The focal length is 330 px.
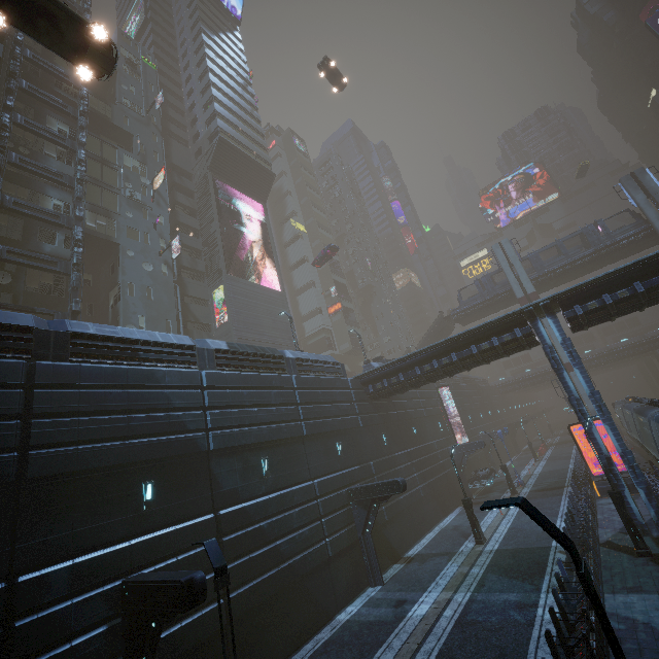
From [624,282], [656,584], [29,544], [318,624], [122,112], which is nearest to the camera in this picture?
[29,544]

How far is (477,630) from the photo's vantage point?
11.8 metres

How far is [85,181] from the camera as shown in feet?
86.5

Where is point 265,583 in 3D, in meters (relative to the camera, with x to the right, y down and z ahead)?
(-2.62, 10.35, 13.43)

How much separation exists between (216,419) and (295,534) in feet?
21.7

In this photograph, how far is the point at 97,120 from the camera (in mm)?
33219

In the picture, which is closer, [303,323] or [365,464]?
[365,464]

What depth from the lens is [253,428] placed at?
52.9 ft

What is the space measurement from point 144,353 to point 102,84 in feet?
139

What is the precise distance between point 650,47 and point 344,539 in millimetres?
111508

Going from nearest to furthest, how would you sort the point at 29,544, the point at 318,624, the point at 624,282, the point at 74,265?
the point at 29,544 → the point at 318,624 → the point at 624,282 → the point at 74,265

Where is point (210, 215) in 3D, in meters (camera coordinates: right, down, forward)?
(-13.83, -13.23, 38.31)

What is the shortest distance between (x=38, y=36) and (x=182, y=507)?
715 inches

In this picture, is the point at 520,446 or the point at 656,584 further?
the point at 520,446

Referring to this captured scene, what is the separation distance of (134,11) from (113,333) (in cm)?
7079

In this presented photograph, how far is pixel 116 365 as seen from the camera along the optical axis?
1288 cm

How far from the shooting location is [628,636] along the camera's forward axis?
31.6 ft

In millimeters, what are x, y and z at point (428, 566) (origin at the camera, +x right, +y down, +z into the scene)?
(5569, 13303, 18469)

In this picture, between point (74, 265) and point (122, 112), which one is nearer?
point (74, 265)

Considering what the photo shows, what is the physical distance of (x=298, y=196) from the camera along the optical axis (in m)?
76.4

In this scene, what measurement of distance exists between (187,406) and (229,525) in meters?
5.09

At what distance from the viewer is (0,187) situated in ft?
70.3

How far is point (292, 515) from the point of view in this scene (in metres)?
15.8
